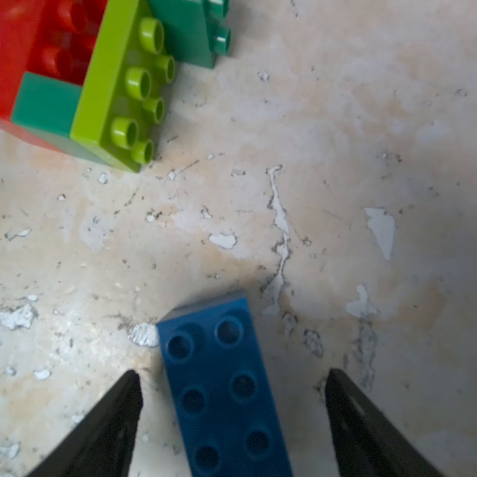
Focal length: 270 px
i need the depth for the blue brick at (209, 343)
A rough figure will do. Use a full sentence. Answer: The blue brick at (209, 343) appears at a camera distance of 0.09 m.
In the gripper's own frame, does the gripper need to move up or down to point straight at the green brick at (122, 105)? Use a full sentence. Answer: For pointing at the green brick at (122, 105), the required vertical shift in the gripper's own frame is up.
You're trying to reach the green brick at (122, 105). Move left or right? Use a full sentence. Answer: To center on the green brick at (122, 105), the arm must translate left.
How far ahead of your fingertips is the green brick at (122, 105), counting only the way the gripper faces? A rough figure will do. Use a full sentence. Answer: Counting only the direction the gripper points, the green brick at (122, 105) is ahead of the jaw tips by 0.03 m.
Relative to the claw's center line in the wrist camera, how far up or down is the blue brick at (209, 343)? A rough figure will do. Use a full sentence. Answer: To bring the jaws onto the blue brick at (209, 343) vertically in the wrist view, the gripper should travel 0.02 m up.
